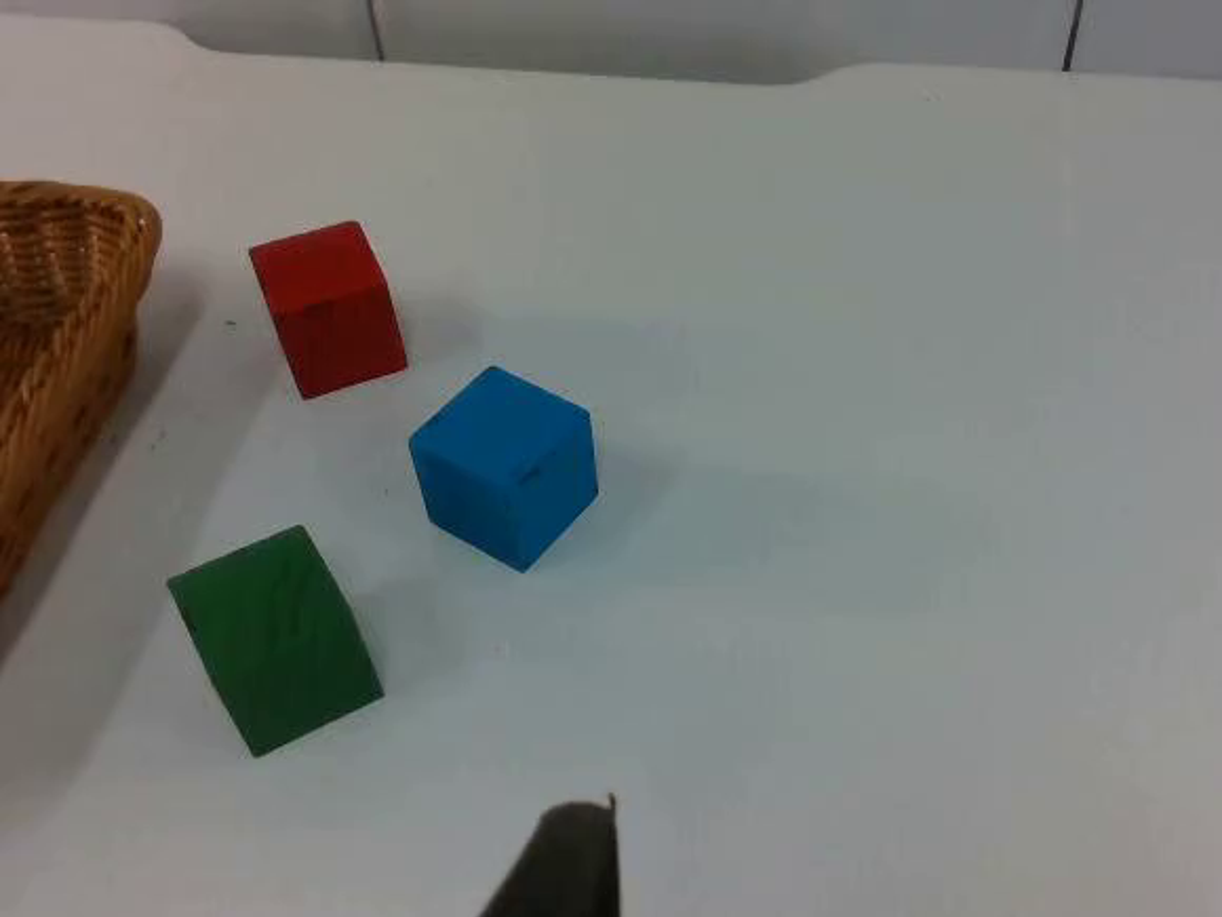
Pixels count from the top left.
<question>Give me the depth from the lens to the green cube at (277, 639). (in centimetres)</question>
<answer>It's roughly 42.4 centimetres from the lens.</answer>
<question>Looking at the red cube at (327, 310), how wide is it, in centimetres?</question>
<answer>Roughly 4.8 centimetres.</answer>
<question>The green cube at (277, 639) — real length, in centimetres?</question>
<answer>Around 6.9 centimetres long.</answer>
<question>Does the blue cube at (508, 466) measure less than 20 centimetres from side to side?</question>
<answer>Yes</answer>
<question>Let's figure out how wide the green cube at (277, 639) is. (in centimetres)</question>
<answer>4.9 centimetres</answer>
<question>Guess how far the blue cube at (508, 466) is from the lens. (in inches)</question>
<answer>Somewhere near 18.6 inches.</answer>
